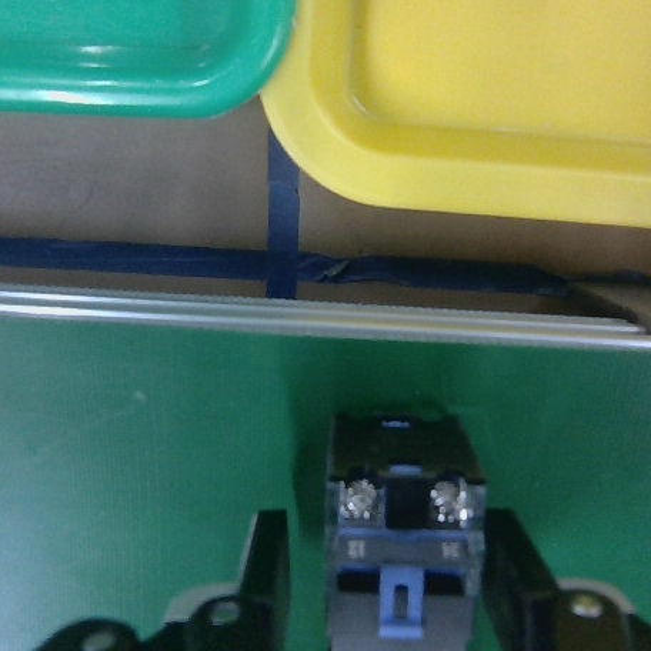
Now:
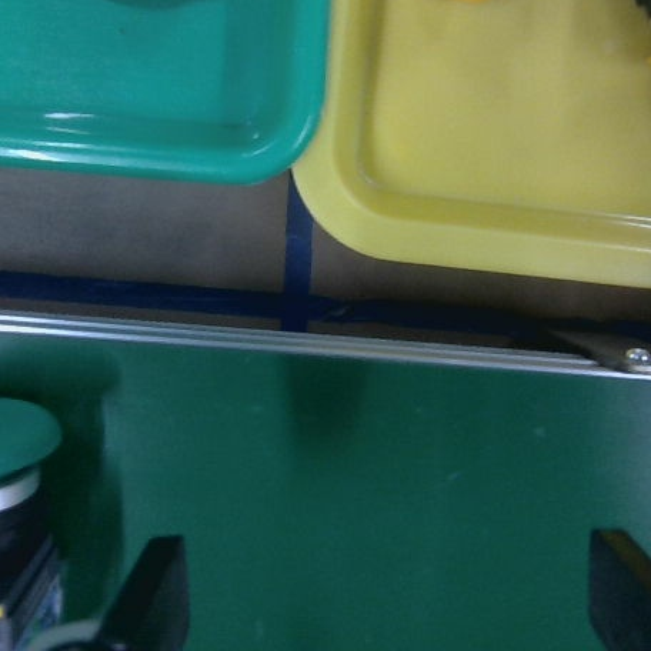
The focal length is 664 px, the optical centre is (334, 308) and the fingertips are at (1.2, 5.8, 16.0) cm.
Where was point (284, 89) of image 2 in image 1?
out of view
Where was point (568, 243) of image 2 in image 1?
[609, 178]
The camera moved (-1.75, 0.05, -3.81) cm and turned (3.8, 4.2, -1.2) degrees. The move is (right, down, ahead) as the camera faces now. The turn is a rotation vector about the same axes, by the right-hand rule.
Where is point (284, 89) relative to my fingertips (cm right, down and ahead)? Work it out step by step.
Same point in image 1: out of view, so can't triangulate
Depth by eye ≈ 21.0 cm
Right of the camera = (x - centre x) · depth / focal length = (284 - 334) · 21.0 / 664 = -1.6 cm
Down from the camera = (y - centre y) · depth / focal length = (89 - 308) · 21.0 / 664 = -6.9 cm
From the fingertips = (right, down, depth) - fingertips = (-1.6, -6.9, 21.0) - (1.2, 5.8, 16.0) = (-2.8, -12.7, 5.0) cm
Is that point where the fingertips would close? no
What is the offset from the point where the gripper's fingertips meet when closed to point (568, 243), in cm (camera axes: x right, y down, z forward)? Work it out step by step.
Same point in image 1: (609, 178)
Lens distortion: small
Corrected for the turn = (609, 178) rotated by (-3.8, -4.2, 1.2) degrees = (553, 231)
Shift in x = 553 - 568 = -15 px
Pixels from centre = 553 - 334 = 219 px
Depth = (focal length · move right - pixels from centre · move ahead) / shift = (664 · (-1.75) - 219 · (-3.81)) / (-15) = (-1162 - (-834.39)) / (-15) = -327.61 / (-15) = 21.8 cm
Right of the camera = (x - centre x) · depth / focal length = (568 - 334) · 21.8 / 664 = 7.7 cm
Down from the camera = (y - centre y) · depth / focal length = (243 - 308) · 21.8 / 664 = -2.1 cm
From the fingertips = (right, down, depth) - fingertips = (7.7, -2.1, 21.8) - (1.2, 5.8, 16.0) = (6.5, -7.9, 5.8) cm
Is that point where the fingertips would close? no
